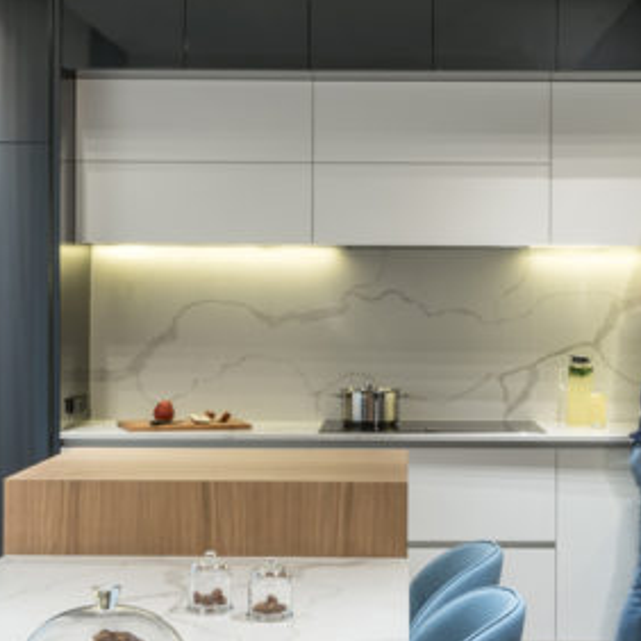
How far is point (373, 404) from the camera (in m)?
4.96
